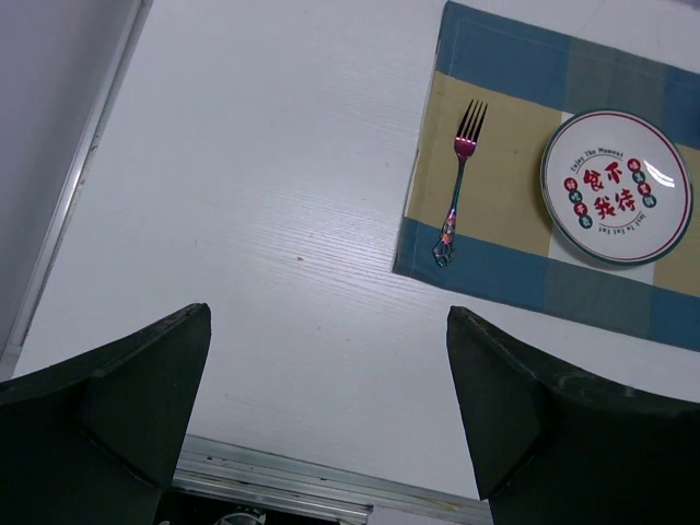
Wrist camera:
From where the camera sits, does point (102, 312) lie nearer than point (630, 208)?

Yes

Work out how far the fork at (458, 185) is from the camera's viewpoint. Answer in cm. Digits only.

51.2

Taking depth into account, what's the distance between point (642, 251) and the fork at (458, 185)? Answer in cm. Digits only.

24.0

